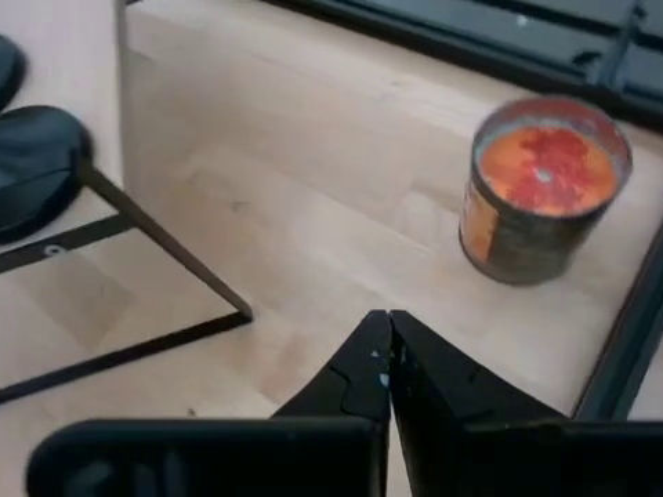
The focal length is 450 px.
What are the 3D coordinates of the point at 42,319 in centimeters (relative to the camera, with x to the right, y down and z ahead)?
(-21.8, 5.4, 33.8)

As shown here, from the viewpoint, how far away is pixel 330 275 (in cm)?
30.9

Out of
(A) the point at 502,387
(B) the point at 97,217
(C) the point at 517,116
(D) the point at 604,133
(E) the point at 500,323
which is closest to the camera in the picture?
(A) the point at 502,387

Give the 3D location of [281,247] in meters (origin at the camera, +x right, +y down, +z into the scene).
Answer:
(-0.036, 0.000, 0.326)

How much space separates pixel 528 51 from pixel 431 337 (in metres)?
0.333

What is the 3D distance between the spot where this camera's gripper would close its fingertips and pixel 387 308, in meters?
0.185

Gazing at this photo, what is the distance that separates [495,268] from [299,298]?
0.424 ft

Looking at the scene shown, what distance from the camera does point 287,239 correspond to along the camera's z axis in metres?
0.328

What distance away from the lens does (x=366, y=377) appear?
70 mm

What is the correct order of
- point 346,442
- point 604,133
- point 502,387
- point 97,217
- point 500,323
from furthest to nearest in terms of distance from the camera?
point 500,323
point 604,133
point 97,217
point 502,387
point 346,442

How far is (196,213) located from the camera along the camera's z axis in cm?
35.4

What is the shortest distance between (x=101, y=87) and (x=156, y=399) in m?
0.193

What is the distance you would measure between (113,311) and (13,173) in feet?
0.652

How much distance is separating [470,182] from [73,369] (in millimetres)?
292

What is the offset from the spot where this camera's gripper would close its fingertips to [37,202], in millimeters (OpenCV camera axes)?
(-126, -37, 65)

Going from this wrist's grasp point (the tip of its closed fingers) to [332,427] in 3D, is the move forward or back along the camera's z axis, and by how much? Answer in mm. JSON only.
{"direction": "back", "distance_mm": 74}

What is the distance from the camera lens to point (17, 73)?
224 mm

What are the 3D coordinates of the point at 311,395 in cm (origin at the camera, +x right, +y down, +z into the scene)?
(-0.3, 2.1, 6.5)

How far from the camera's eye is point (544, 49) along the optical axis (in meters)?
0.361

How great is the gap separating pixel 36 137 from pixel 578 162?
259 mm

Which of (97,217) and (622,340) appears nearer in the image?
(97,217)

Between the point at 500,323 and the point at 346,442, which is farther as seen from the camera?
the point at 500,323

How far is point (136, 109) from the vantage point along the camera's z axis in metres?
0.420

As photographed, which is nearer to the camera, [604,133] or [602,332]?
[604,133]

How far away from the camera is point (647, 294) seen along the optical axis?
246mm

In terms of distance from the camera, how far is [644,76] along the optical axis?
0.998 feet

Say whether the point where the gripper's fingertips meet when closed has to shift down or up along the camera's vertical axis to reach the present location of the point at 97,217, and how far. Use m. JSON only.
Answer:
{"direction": "up", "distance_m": 0.032}
